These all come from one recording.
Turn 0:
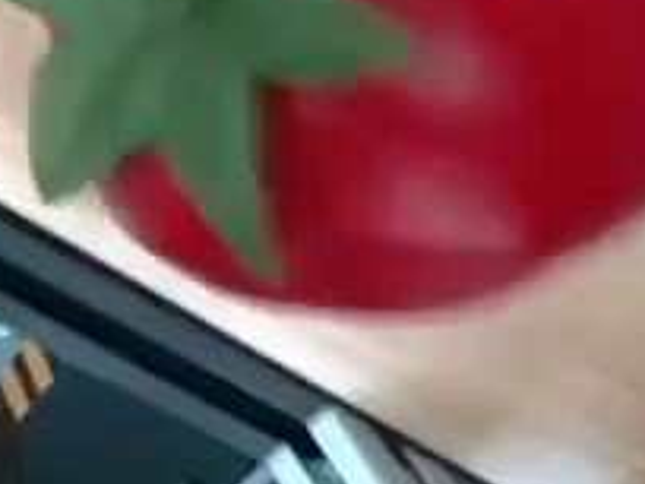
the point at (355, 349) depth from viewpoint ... 169 mm
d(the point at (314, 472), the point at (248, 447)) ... 13 mm
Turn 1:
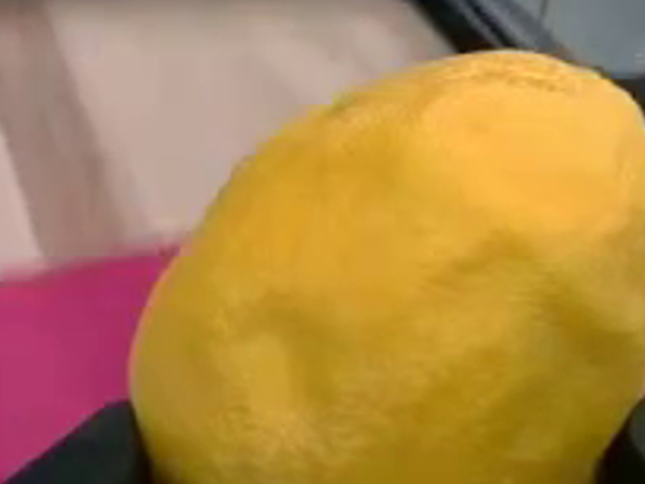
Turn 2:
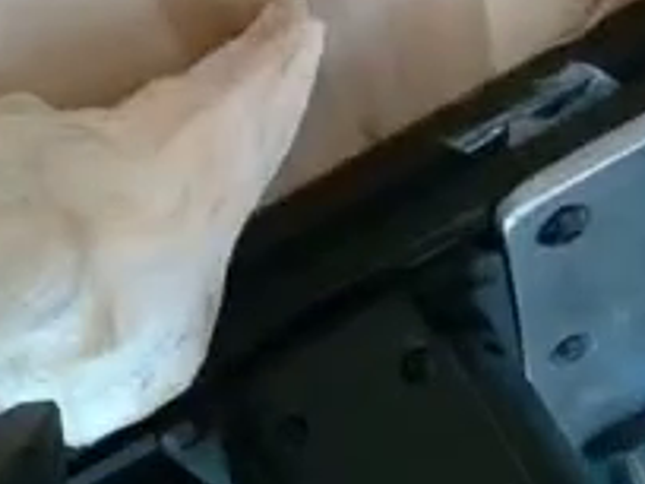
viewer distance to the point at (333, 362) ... 152 mm
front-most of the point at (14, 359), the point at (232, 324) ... the point at (14, 359)
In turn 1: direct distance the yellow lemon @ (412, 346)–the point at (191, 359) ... 21 mm
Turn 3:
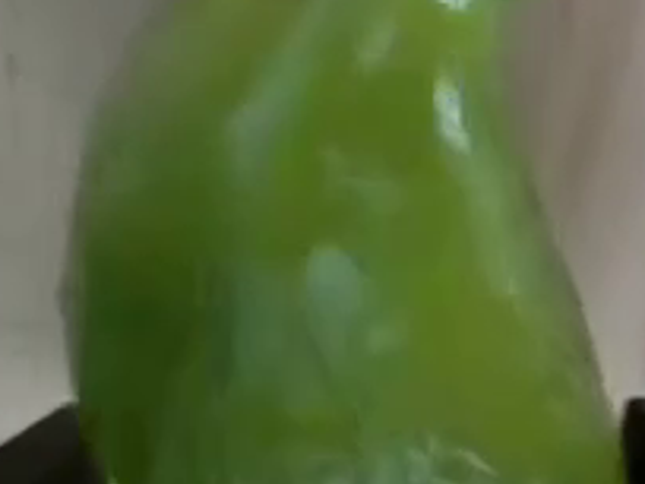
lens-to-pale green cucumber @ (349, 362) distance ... 70 mm
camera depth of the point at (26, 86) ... 94 mm
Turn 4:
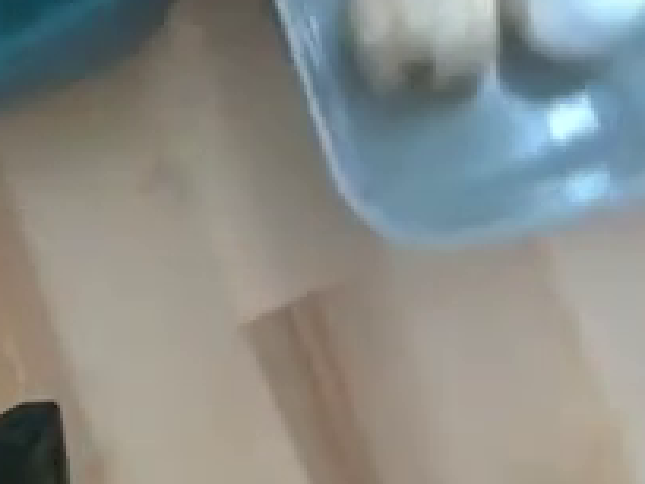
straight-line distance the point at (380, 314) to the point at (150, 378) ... 69 mm
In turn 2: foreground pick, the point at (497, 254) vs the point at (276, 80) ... the point at (276, 80)
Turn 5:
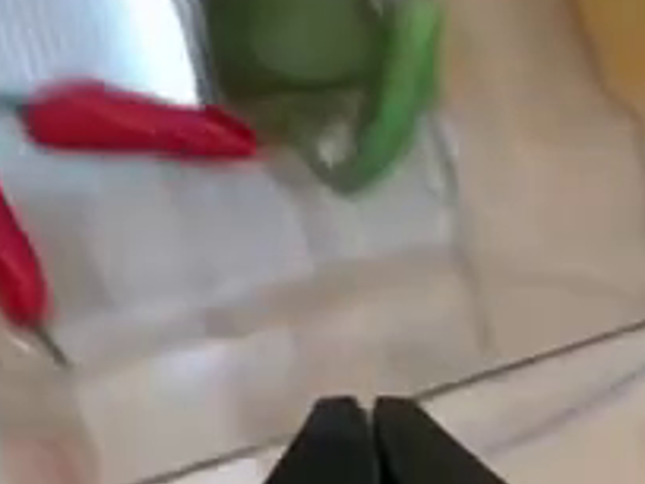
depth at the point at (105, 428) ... 249 mm
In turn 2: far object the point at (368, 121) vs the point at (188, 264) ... the point at (368, 121)
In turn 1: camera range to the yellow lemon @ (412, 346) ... 86 mm
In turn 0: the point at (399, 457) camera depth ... 185 mm
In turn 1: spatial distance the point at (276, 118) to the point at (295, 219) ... 343 mm
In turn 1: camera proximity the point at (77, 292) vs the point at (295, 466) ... the point at (295, 466)
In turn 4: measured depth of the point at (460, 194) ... 292 mm
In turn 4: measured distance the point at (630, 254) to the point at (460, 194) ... 51 mm
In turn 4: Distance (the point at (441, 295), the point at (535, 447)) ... 50 mm
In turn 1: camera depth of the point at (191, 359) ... 94 mm
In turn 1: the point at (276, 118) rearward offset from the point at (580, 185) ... 344 mm
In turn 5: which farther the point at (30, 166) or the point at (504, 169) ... the point at (504, 169)
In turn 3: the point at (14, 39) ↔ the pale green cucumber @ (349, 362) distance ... 45 mm
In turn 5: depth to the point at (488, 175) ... 278 mm
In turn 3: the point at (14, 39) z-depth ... 91 mm
